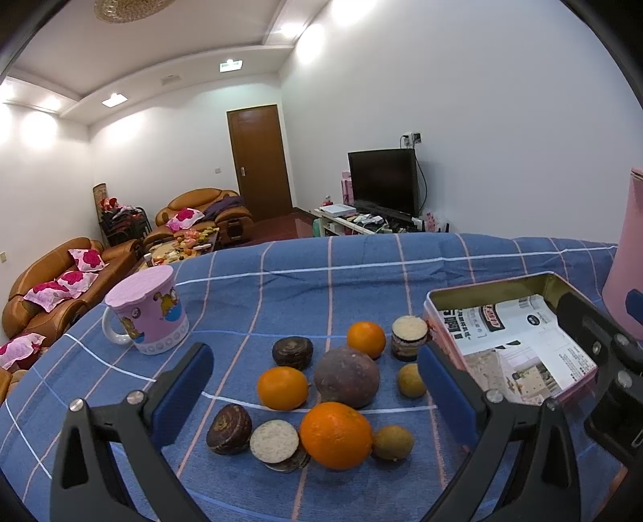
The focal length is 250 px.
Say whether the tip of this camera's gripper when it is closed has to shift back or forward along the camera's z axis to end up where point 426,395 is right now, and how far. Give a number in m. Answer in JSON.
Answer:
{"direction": "forward", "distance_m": 0.035}

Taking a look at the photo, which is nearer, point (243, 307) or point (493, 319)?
point (493, 319)

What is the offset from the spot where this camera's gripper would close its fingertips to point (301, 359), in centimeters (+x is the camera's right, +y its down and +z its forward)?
(-1.1, 3.9, 7.4)

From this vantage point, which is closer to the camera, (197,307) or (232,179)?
(197,307)

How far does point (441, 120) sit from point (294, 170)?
3.160 meters

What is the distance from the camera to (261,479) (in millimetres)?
118

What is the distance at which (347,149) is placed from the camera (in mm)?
2200

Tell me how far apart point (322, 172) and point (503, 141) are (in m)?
2.353

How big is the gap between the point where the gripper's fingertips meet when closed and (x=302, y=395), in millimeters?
68

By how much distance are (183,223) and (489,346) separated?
11.064ft

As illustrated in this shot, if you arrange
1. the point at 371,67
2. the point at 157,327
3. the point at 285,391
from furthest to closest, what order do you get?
the point at 371,67 → the point at 157,327 → the point at 285,391

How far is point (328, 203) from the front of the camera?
7.651 ft

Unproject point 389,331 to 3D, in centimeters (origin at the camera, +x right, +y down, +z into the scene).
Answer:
(7.7, 5.9, 24.1)

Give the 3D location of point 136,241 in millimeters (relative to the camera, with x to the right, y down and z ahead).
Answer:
(-2441, -449, 2701)

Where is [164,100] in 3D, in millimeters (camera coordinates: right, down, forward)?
(-2543, -2948, 2782)

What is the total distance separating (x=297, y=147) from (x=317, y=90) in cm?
124.9

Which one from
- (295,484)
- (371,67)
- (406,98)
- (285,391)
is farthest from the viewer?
(371,67)

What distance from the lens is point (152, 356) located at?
24.1 cm

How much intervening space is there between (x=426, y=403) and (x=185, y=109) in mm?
4623

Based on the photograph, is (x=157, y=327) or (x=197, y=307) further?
(x=197, y=307)

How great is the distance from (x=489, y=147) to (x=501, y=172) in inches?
5.66

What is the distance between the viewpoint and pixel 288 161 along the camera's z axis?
13.149 feet

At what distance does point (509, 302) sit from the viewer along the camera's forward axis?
224 millimetres

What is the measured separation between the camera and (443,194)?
131.5 centimetres

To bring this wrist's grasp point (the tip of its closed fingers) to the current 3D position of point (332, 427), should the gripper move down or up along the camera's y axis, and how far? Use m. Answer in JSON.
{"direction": "down", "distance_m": 0.050}

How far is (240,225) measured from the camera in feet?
10.117

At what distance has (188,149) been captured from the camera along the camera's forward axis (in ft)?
10.829
